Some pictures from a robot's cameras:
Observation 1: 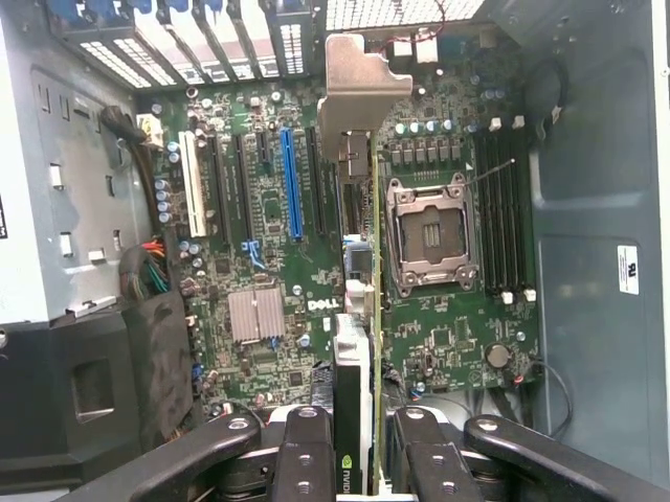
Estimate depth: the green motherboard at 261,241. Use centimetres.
35 centimetres
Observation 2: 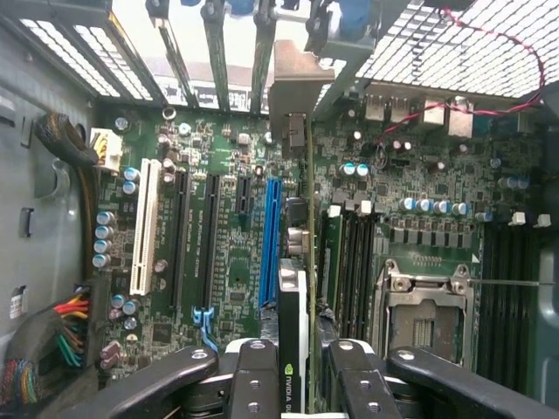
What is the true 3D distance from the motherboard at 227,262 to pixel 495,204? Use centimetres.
20 centimetres
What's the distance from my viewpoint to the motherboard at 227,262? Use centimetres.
23 centimetres
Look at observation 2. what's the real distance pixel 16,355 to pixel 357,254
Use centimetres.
20 centimetres
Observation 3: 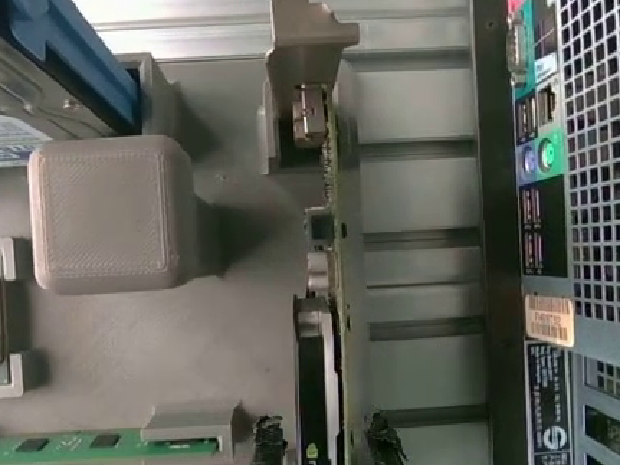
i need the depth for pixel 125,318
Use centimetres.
24 centimetres
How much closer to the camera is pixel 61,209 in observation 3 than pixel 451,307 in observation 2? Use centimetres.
14 centimetres
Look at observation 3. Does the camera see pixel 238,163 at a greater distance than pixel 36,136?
yes
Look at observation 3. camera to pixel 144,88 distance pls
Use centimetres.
21 centimetres
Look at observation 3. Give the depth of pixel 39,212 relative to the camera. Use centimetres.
10 centimetres
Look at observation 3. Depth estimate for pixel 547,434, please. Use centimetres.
24 centimetres
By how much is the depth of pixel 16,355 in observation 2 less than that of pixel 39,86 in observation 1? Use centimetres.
7 centimetres
